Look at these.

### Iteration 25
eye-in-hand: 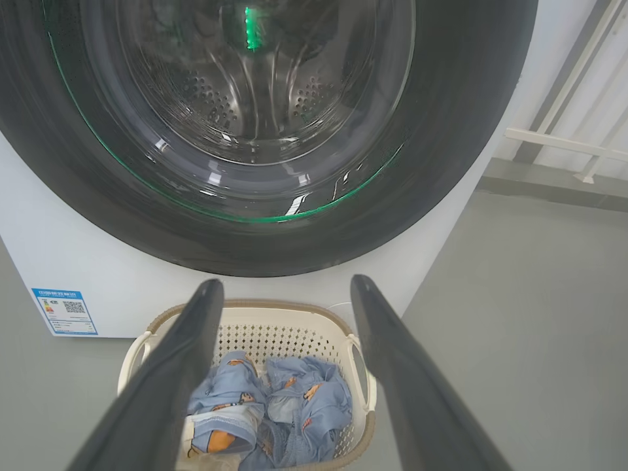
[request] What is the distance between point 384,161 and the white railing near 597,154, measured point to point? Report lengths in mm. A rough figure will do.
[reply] 1438 millimetres.
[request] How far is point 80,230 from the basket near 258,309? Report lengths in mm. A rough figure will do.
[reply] 255 millimetres.

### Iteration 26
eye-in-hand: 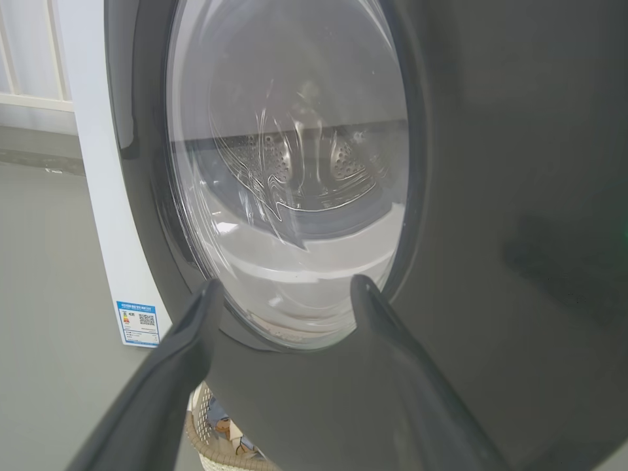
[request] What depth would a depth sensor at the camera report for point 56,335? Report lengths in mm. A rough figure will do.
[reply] 585 millimetres.
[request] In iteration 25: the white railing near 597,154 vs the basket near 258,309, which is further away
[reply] The white railing.
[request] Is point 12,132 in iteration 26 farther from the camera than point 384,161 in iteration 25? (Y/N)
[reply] Y.

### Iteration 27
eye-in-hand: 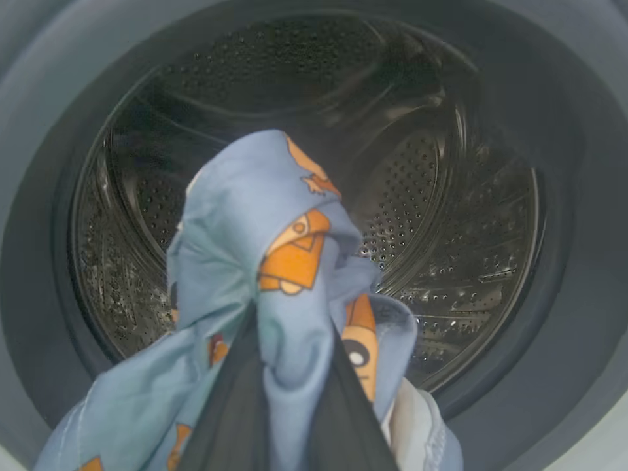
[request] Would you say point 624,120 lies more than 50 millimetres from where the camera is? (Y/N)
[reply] Y.
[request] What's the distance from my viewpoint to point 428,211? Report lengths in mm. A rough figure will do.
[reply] 466 millimetres.

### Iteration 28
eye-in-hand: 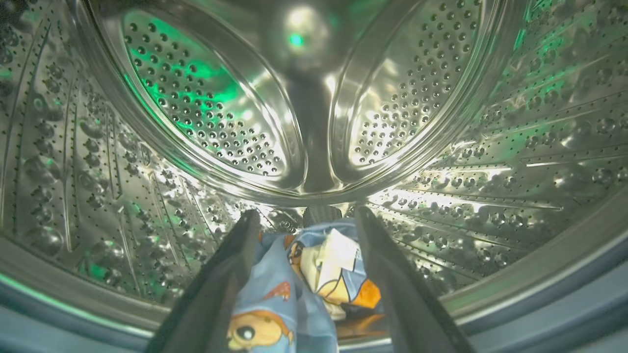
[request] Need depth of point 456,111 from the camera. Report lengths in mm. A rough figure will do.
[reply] 297 millimetres.
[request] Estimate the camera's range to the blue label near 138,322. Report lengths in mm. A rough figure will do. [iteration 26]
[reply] 549 millimetres.
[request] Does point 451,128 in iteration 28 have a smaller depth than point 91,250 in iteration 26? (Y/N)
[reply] Y.

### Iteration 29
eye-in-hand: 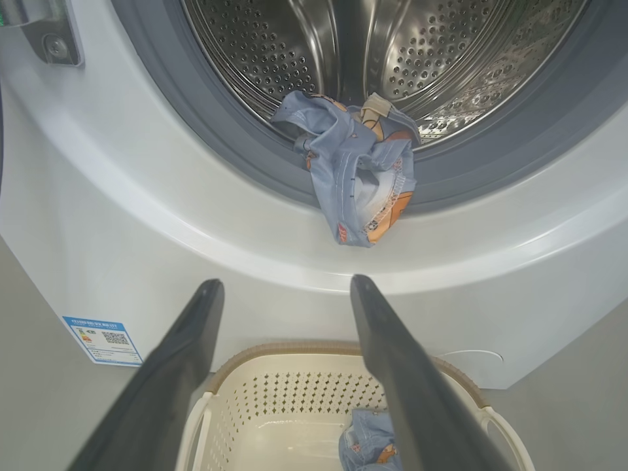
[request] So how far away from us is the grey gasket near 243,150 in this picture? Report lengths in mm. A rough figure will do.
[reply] 219 millimetres.

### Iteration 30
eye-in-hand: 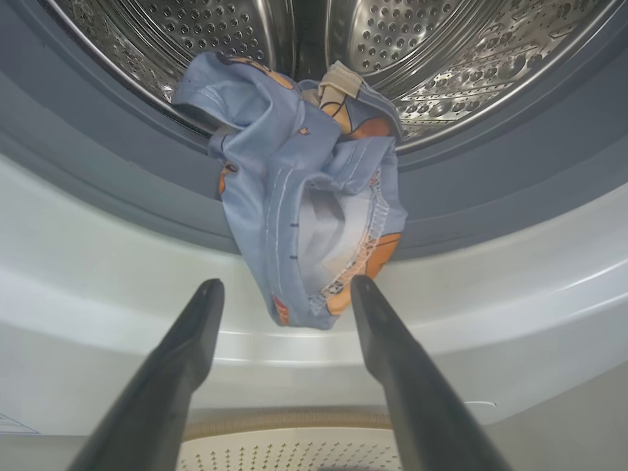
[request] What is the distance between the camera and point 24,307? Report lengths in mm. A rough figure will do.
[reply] 144 millimetres.
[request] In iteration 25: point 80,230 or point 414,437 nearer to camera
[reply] Point 414,437.
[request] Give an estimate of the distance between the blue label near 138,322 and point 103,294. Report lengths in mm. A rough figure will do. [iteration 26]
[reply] 216 millimetres.
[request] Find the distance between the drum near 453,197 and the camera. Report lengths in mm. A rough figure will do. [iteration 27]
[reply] 428 millimetres.
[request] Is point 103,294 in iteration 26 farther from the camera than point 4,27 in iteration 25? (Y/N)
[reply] Y.
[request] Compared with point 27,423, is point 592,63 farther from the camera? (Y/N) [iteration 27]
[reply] N.
